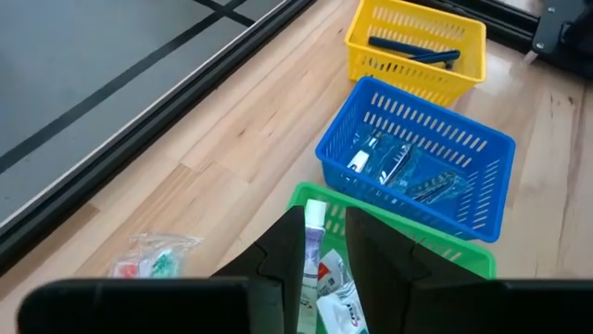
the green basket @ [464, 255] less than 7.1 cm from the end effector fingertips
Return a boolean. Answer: False
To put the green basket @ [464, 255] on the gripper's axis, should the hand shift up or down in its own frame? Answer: down
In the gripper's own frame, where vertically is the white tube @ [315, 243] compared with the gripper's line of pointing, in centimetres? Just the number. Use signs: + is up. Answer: -7.0
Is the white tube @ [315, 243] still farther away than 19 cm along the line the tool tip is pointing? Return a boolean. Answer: False
